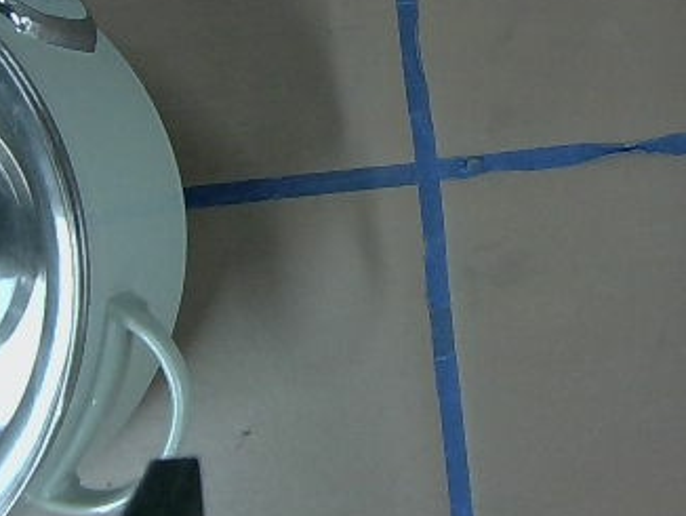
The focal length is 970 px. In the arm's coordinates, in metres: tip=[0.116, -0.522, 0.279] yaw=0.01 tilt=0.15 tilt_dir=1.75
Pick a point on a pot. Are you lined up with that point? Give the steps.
Pot: at (133, 226)
Where the gripper would land: (466, 283)
Gap right in the image ≈ -0.120 m
Gap up in the image ≈ 0.032 m
Image right, in the arm's axes = (cos(yaw), sin(yaw)) = (cos(0.01), sin(0.01)) = (1.000, 0.010)
Image up, in the arm's axes = (-sin(yaw), cos(yaw)) = (-0.010, 1.000)
Move = gap right × image right + gap up × image up = -0.120 × (1.000, 0.010) + 0.032 × (-0.010, 1.000) = (-0.120, 0.031) m
Goal = tip + move = (0.116, -0.522) + (-0.120, 0.031) = (-0.004, -0.491) m
Length of the move = √((-0.120)² + 0.031²) = 0.124 m
Lined up (within 0.02 m)? 0.124 ≥ 0.02, so no
